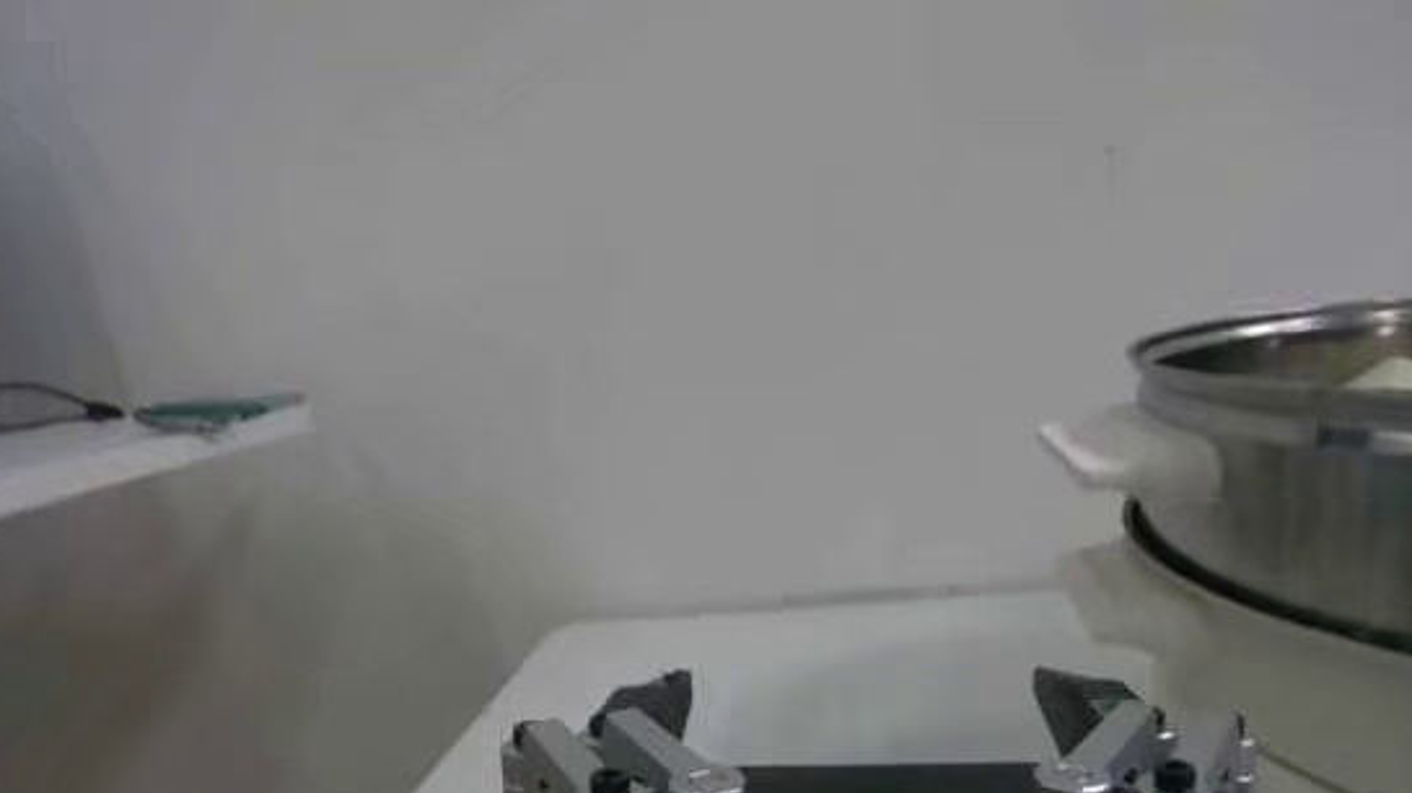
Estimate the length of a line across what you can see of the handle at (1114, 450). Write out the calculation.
True span ≈ 6.3 cm
Opposite edges: (1044, 448), (1215, 455)
Span in pixels = √((1215 - 1044)² + (455 - 448)²) = 171 px
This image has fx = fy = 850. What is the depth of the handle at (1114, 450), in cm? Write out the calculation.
Depth = focal length × true span / span in pixels = 850 × 6.3 / 171 = 31.3 cm
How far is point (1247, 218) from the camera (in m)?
0.604
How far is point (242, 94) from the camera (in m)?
0.615
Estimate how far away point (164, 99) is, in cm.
61.7
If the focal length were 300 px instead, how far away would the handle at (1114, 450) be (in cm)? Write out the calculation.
Depth = focal length × true span / span in pixels = 300 × 6.3 / 171 = 11.1 cm
